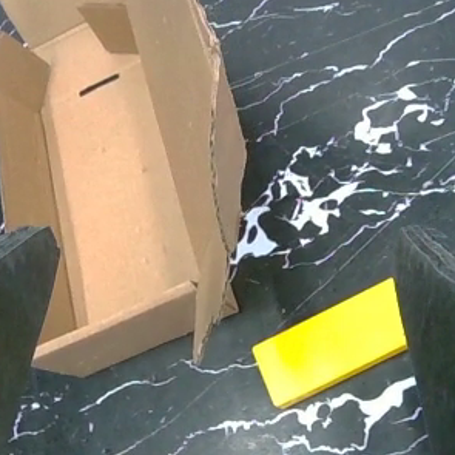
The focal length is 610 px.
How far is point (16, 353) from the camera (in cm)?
12.4
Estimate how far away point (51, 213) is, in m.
0.353
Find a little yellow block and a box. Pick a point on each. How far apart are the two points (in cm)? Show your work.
Little yellow block: at (332, 346), depth ≈ 26.9 cm
Box: at (119, 142), depth ≈ 37.0 cm
Difference in the image plane ≈ 15.0 cm
Depth difference = 37.0 - 26.9 = 10.1 cm
Straight-line distance = sqrt(difference in the image plane^2 + depth difference^2) = sqrt(15.0^2 + 10.1^2) = 18.1 cm
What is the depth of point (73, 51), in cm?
41.7
